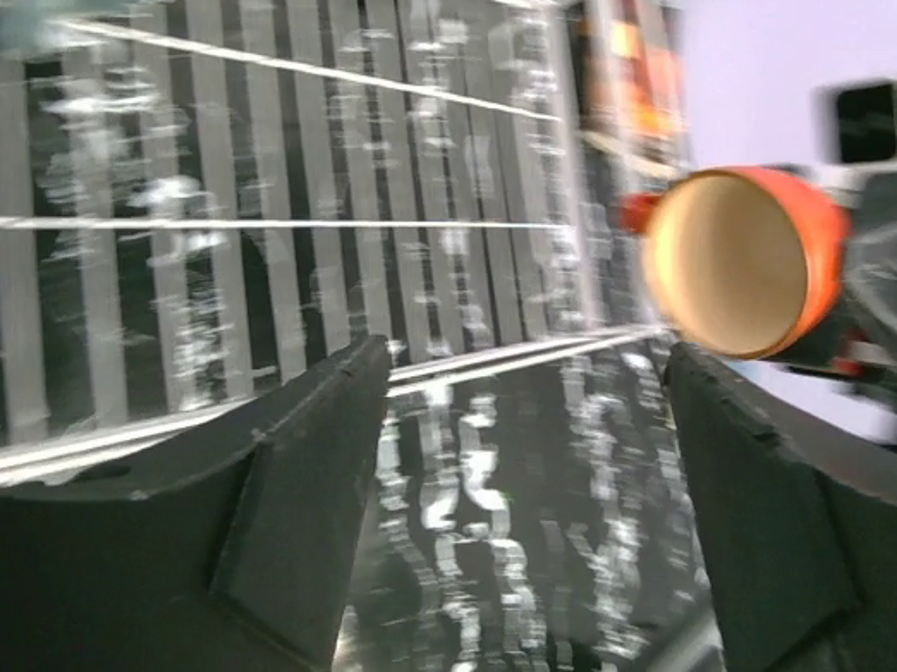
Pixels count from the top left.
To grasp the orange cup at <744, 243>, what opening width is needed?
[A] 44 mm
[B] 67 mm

B

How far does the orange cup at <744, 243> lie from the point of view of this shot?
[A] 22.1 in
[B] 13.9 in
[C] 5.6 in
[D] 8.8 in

D

